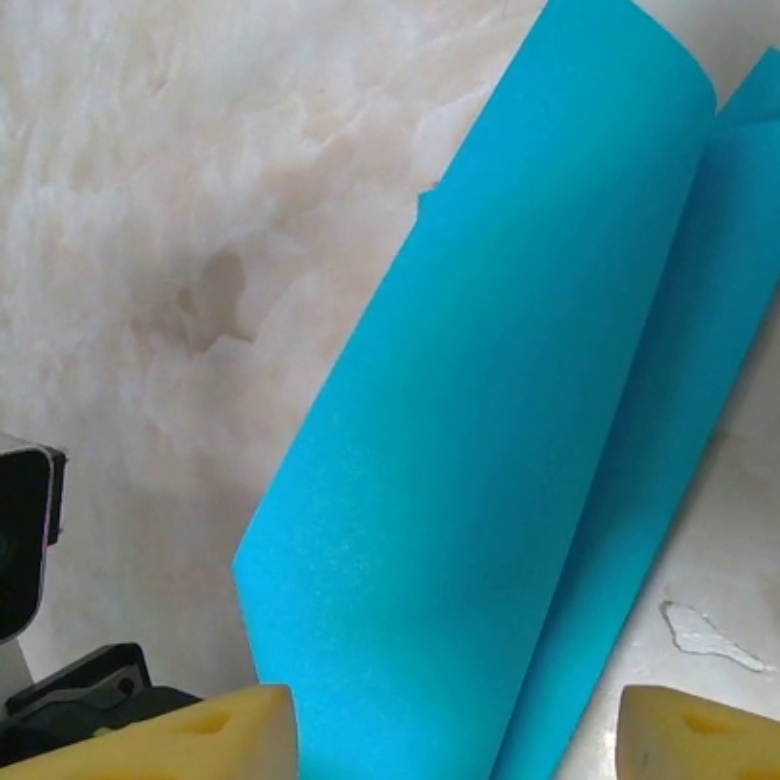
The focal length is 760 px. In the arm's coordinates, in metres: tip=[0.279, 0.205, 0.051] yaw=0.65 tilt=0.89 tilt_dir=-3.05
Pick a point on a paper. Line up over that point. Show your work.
Paper: at (498, 444)
Where the gripper would land: (639, 652)
Error right in the image ≈ -0.002 m
Error up in the image ≈ 0.034 m
Image right, in the arm's axes = (cos(yaw), sin(yaw)) = (cos(0.65), sin(0.65)) = (0.796, 0.605)
Image up, in the arm's axes = (-sin(yaw), cos(yaw)) = (-0.605, 0.796)
Move = error right · image right + error up · image up = -0.002 · (0.796, 0.605) + 0.034 · (-0.605, 0.796) = (-0.022, 0.026) m
New position = tip + move = (0.279, 0.205) + (-0.022, 0.026) = (0.257, 0.231) m
Distance to move = √((-0.022)² + 0.026²) = 0.034 m
Lined up to begin with (within 0.02 m)? 0.034 ≥ 0.02, so no
